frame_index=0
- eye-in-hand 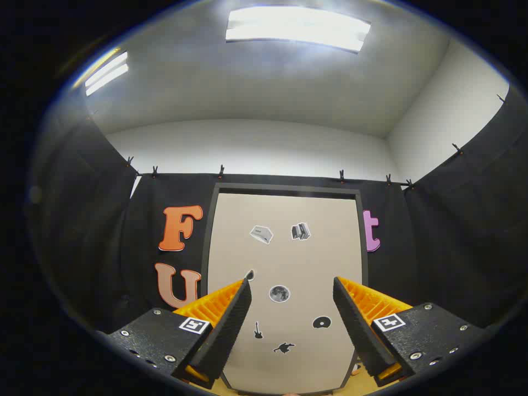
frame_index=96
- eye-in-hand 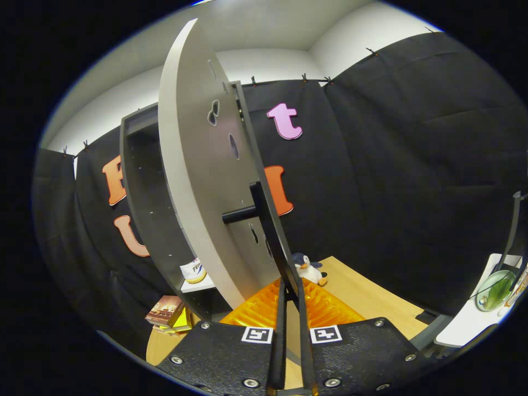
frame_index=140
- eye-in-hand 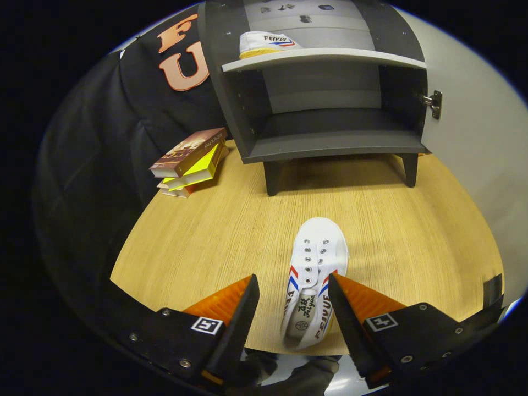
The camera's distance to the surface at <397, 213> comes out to 0.9 ft.
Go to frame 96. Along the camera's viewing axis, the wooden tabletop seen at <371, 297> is 1.6 ft out.
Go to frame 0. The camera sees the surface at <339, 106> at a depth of 4.7 ft.
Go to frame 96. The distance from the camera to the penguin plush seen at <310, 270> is 2.3 ft.
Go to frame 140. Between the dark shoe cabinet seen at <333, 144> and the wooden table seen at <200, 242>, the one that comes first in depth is the dark shoe cabinet.
